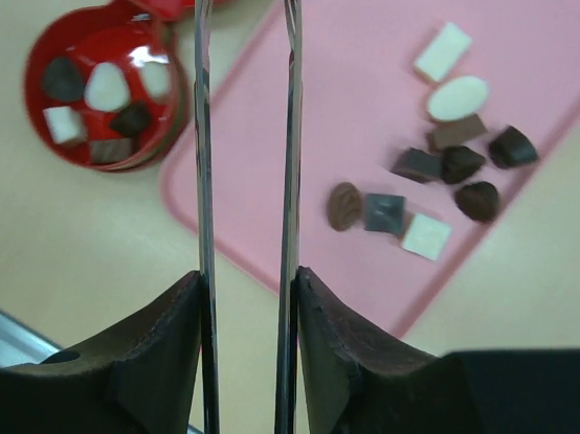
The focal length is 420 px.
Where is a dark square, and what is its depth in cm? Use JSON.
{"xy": [384, 209], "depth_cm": 28.4}
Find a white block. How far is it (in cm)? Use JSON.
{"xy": [441, 55], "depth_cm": 28.2}
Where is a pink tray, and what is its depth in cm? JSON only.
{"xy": [531, 21], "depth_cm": 28.4}
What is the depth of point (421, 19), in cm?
29.0
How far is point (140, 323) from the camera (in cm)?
9.5
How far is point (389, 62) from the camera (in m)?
0.294
